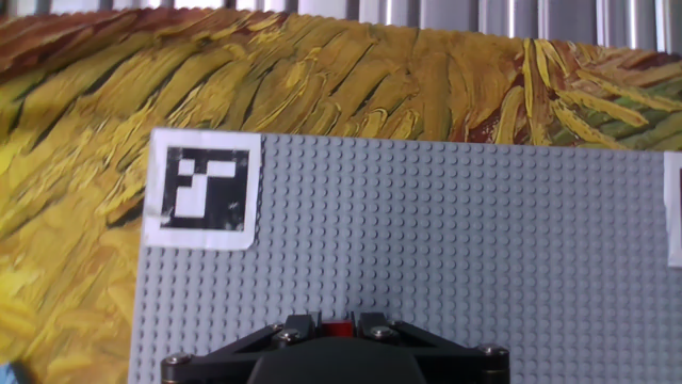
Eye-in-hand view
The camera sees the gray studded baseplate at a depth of 293 millimetres.
